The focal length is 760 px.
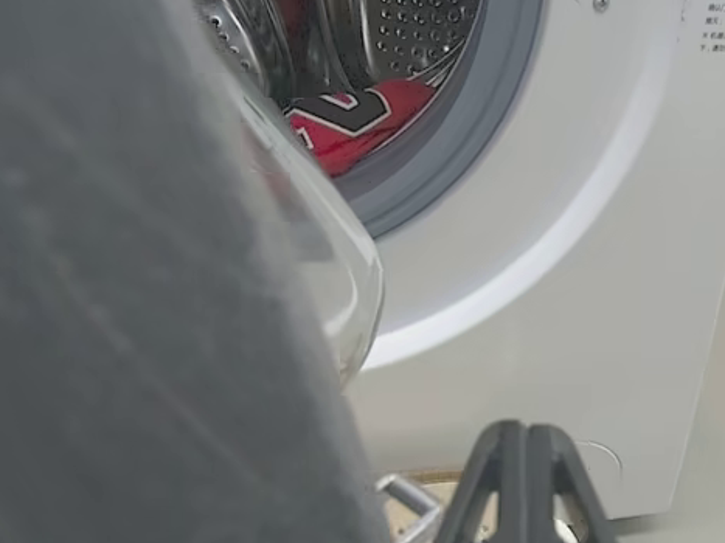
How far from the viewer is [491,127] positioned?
43.3 centimetres

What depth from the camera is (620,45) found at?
40.2 cm

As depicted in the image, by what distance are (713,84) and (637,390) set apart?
224mm

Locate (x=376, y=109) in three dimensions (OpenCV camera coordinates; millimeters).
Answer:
(11, -101, 503)

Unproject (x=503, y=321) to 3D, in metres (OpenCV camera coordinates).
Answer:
(0.090, 0.032, 0.482)

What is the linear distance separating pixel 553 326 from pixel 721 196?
13.3cm

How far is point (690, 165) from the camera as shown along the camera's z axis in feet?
1.380

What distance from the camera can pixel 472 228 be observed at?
0.466m

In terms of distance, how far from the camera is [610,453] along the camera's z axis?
21.80 inches

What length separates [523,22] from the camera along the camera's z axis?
402 millimetres

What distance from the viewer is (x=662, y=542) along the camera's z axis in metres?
0.609

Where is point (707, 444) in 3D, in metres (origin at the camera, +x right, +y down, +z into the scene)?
(0.341, 0.171, 0.696)

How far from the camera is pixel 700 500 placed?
64.1 centimetres

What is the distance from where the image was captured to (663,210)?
0.437 metres

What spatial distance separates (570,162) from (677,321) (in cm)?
14.0
